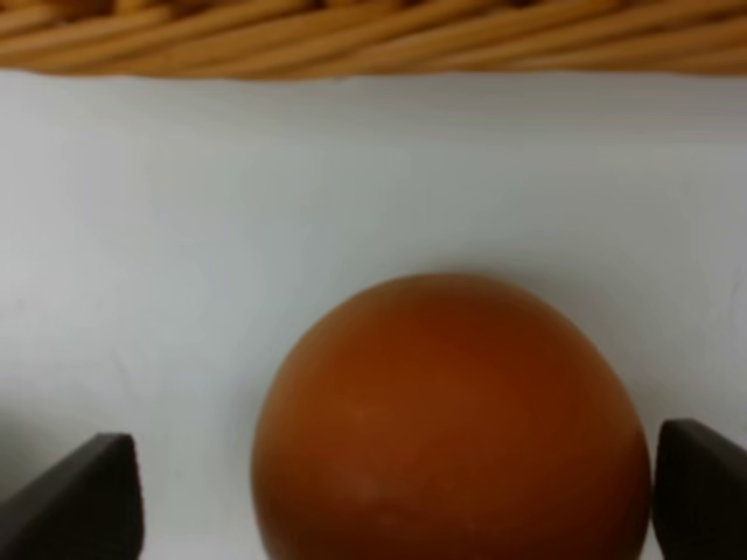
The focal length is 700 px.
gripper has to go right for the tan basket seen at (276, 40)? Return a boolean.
False
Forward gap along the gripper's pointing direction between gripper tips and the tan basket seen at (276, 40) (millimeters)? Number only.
13
